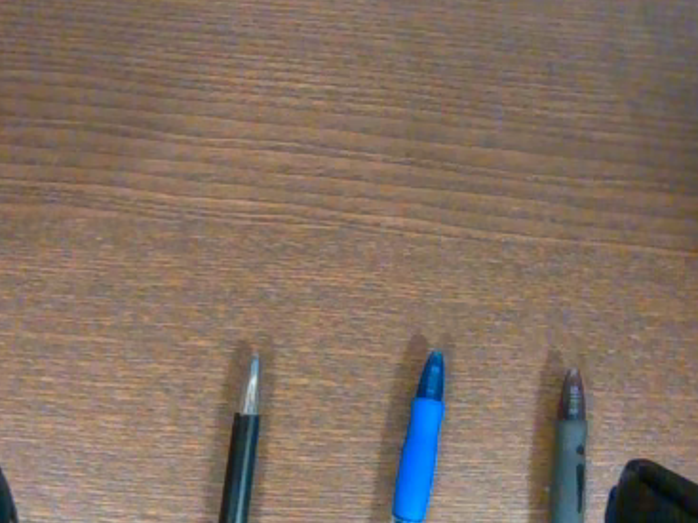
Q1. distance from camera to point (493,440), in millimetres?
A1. 222 millimetres.

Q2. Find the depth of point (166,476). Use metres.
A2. 0.210 metres.

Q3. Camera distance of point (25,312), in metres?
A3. 0.213 metres.

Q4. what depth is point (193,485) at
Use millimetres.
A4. 210 millimetres.

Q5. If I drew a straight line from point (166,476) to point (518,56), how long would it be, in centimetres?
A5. 20.4 centimetres.

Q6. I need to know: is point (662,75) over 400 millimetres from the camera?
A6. No.

